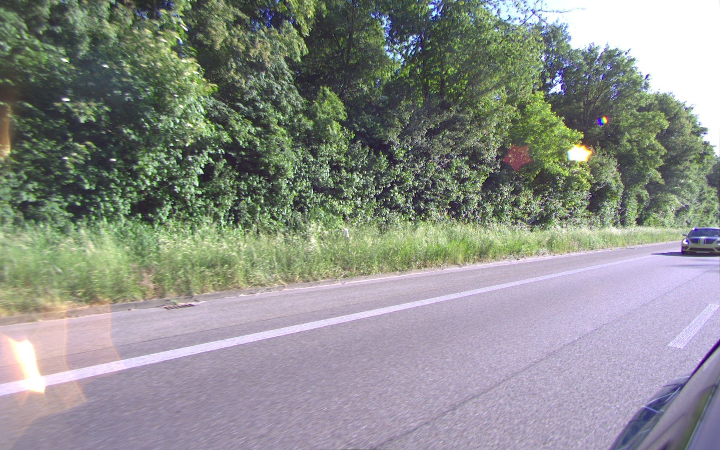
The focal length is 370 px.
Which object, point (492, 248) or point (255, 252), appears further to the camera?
point (492, 248)

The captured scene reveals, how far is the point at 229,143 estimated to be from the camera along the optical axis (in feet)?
38.4

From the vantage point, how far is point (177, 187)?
1049 centimetres

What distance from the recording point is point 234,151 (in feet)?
38.2

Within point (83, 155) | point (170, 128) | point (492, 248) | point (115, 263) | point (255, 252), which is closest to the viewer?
point (115, 263)

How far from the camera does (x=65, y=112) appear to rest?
9279mm

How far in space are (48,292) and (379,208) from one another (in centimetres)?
1176

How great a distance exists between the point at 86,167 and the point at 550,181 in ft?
83.4

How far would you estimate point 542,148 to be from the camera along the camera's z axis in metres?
25.2

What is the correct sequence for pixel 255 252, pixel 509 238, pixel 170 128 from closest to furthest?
pixel 255 252 < pixel 170 128 < pixel 509 238

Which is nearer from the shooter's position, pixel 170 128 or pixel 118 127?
pixel 118 127

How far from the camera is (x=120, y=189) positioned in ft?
31.7

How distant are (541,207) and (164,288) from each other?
24.2m

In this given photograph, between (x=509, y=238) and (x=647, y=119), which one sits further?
(x=647, y=119)

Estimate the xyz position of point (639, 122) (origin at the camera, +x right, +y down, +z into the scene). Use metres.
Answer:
(27.51, -9.17, 35.96)

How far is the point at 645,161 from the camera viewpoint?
39.1m

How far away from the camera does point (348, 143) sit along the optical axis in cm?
1690

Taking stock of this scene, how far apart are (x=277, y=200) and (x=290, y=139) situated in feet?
6.78

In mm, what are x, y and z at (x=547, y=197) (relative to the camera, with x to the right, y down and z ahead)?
(13049, -1550, 25288)

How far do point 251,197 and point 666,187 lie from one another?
52.7 metres

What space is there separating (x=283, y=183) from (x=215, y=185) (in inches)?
88.9

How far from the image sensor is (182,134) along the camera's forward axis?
32.2 feet

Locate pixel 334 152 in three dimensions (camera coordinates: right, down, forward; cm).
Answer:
(-84, -260, 1484)
